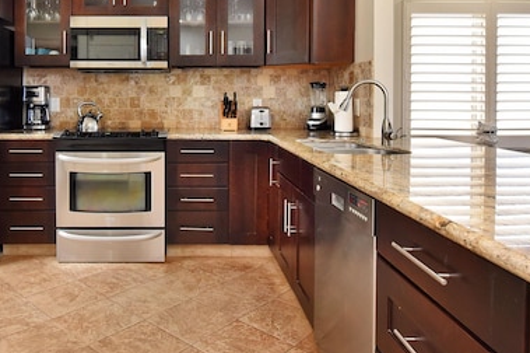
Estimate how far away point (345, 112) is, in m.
3.061
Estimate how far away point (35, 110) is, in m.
3.508
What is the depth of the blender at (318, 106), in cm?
342.9
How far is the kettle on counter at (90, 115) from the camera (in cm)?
336.7
